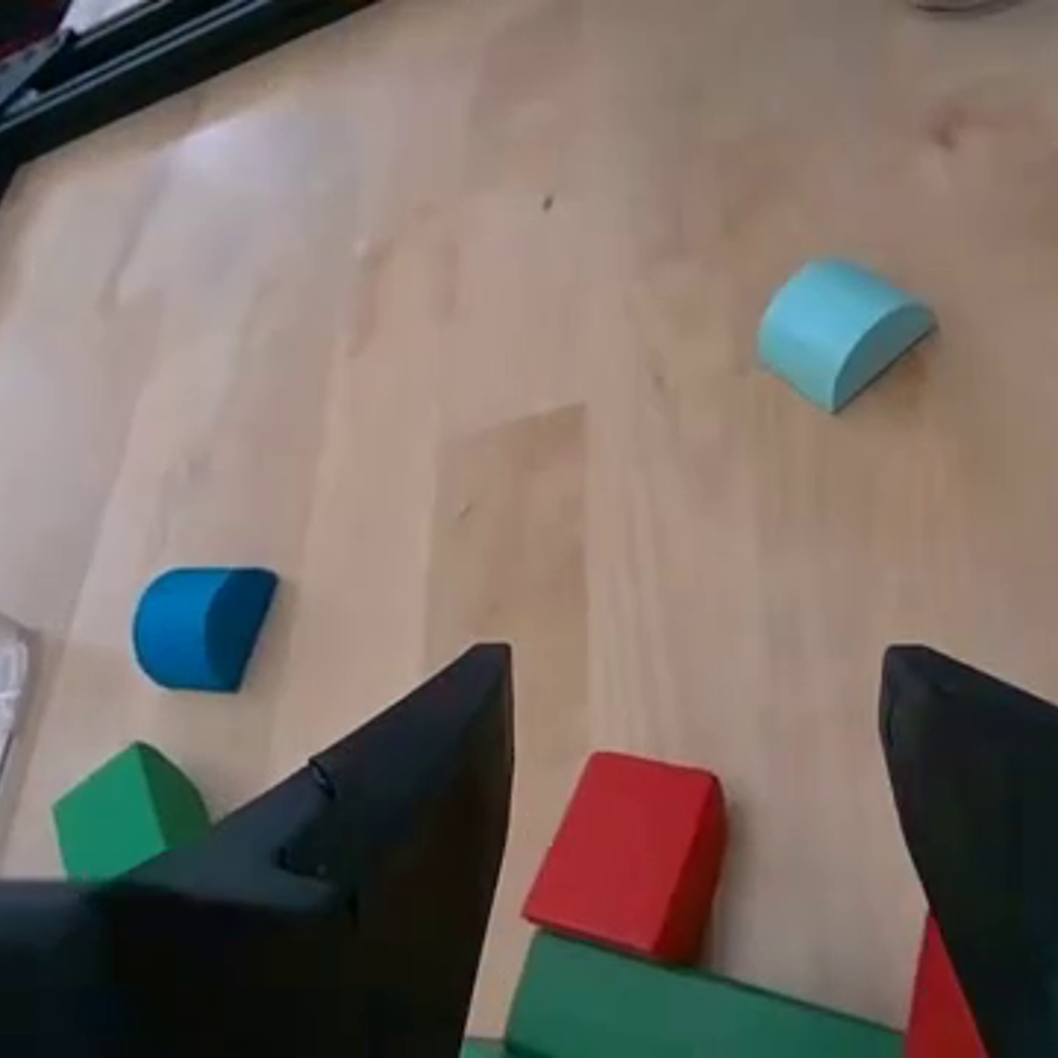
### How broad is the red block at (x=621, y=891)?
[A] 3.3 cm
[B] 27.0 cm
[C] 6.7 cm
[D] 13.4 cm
[A]

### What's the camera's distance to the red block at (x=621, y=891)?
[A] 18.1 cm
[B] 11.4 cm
[A]

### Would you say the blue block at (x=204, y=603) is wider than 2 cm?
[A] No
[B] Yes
[B]

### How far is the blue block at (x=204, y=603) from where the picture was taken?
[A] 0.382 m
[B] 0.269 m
[B]

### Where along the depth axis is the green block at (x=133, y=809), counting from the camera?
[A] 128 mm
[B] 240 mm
[B]

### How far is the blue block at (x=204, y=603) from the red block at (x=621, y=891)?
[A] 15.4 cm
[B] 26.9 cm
[A]

